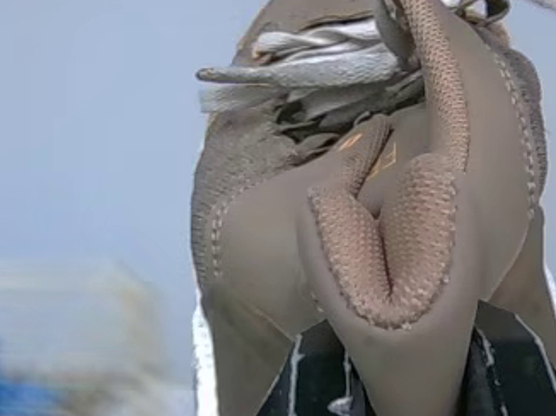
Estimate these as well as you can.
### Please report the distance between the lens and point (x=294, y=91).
13.4 centimetres

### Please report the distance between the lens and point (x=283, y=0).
15.3 centimetres

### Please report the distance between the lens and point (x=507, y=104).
9.8 centimetres

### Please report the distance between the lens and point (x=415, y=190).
7.6 centimetres

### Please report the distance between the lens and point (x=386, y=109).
11.9 centimetres

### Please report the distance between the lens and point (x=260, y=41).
14.4 centimetres

